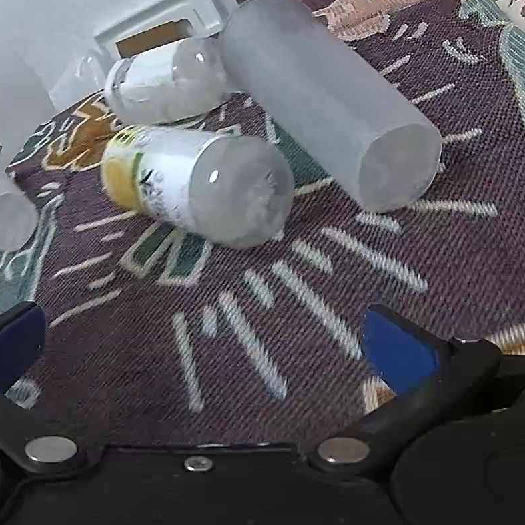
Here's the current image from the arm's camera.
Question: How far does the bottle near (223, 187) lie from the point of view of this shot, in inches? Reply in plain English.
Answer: Looking through the camera, the bottle near (223, 187) is about 10.3 inches away.

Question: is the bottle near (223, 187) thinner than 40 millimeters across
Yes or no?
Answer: no

